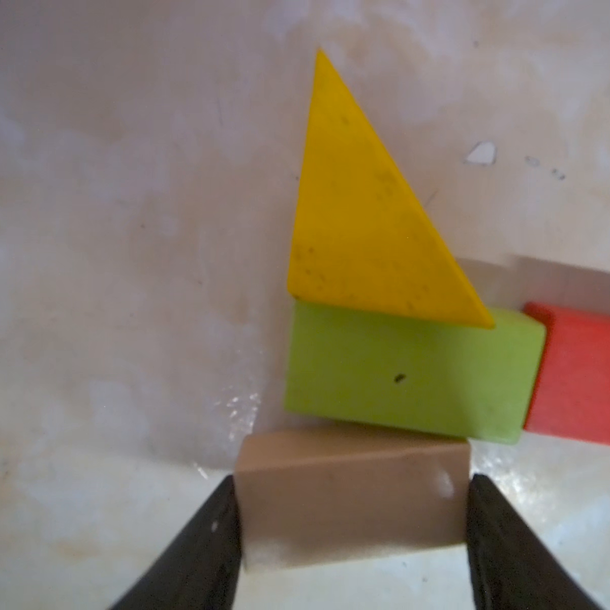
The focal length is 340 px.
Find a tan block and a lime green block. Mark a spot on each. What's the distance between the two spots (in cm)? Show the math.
Tan block: pixel (343, 492), depth ≈ 8.7 cm
Lime green block: pixel (380, 369), depth ≈ 8.4 cm
Offset across the image ≈ 3.1 cm
Depth offset = 8.7 - 8.4 = 0.3 cm
Distance = sqrt(offset across the image^2 + depth offset^2) = sqrt(3.1^2 + 0.3^2) = 3.1 cm
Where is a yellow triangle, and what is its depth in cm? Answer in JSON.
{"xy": [370, 255], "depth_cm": 6.4}
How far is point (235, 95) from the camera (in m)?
0.086
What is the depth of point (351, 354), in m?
0.083
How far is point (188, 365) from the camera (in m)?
0.099
